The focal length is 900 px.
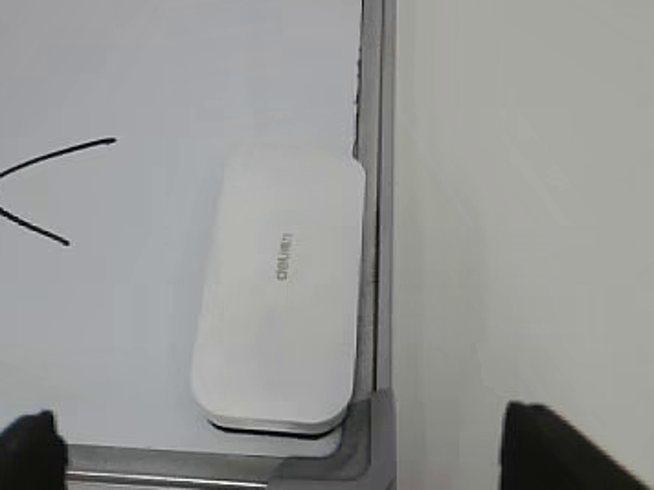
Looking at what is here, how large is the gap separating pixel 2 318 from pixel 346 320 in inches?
5.73

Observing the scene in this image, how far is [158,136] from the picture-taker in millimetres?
438

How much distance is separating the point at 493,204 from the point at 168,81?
0.575ft

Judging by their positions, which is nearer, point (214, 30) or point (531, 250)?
point (531, 250)

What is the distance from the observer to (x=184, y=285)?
1.261 ft

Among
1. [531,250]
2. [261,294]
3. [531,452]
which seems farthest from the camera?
[531,250]

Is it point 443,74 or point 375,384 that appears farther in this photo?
point 443,74

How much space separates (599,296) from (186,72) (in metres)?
0.231

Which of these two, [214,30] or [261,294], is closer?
[261,294]

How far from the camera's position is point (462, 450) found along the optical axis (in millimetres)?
348

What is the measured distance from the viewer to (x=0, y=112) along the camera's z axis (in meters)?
0.446

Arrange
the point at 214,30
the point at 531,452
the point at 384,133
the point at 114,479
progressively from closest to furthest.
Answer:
the point at 531,452 → the point at 114,479 → the point at 384,133 → the point at 214,30

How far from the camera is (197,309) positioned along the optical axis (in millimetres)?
377

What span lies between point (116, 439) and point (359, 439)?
93mm

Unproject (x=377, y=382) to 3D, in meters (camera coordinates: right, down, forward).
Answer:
(0.020, 0.055, 0.357)

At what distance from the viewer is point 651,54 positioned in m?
0.486

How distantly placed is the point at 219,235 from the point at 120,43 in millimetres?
155

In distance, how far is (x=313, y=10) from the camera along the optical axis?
496 mm

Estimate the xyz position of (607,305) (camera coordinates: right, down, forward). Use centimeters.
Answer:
(11.9, 2.6, 38.9)

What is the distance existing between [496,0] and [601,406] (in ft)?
0.823

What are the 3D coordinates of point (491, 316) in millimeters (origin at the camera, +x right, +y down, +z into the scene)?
(70, 31, 385)

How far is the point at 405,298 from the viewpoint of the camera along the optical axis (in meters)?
0.390

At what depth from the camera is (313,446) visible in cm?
33.6
